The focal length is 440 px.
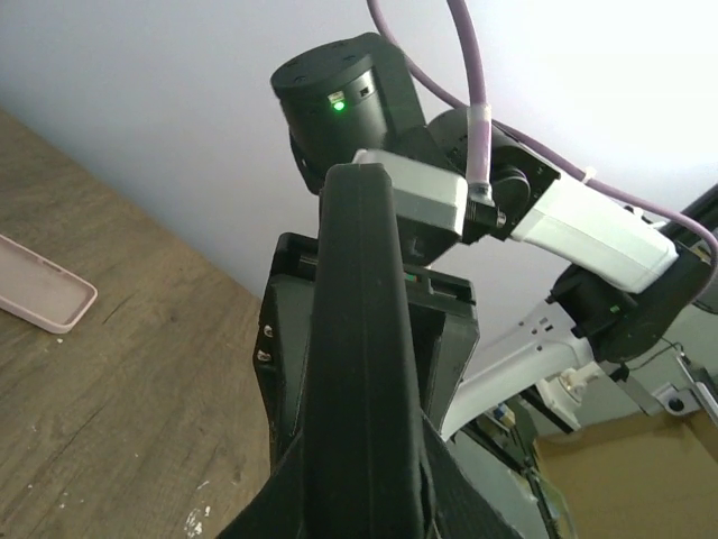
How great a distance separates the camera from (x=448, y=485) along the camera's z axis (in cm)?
6.3

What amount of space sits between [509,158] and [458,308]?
11.3 centimetres

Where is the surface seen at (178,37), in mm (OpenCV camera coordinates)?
(-265, -338, 624)

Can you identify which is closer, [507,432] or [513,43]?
[513,43]

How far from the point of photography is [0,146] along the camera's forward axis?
0.555m

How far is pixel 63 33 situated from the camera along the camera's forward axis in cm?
62.6

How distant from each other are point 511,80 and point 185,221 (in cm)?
55.0

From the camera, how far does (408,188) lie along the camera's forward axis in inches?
6.13

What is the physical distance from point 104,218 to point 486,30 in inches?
22.79

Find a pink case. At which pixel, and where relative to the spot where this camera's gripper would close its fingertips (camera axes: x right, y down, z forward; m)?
(39, 298), offset (-0.327, -0.010, 0.343)

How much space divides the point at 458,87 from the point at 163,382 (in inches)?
21.01

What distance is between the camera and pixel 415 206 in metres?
0.156

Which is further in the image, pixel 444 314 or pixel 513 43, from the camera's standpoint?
pixel 513 43

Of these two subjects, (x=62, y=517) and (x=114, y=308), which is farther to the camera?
(x=114, y=308)

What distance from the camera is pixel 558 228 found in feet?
1.035

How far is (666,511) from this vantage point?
2720 mm

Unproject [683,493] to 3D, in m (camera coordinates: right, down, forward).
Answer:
(2.026, 1.391, 2.750)

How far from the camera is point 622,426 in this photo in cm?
326.6
